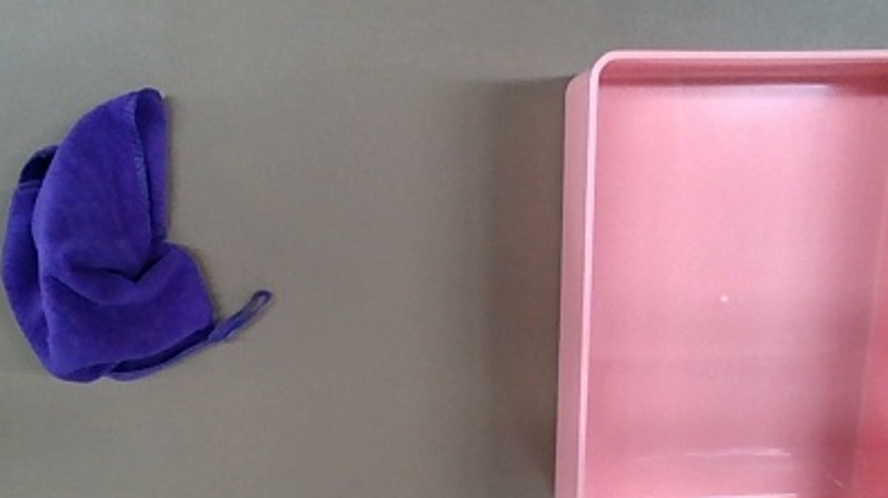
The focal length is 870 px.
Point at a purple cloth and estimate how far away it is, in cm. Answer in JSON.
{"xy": [111, 299], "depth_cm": 50.4}
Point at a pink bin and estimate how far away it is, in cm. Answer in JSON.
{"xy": [788, 216], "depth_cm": 57.4}
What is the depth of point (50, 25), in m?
0.530
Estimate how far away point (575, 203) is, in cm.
51.8
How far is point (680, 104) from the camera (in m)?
0.554
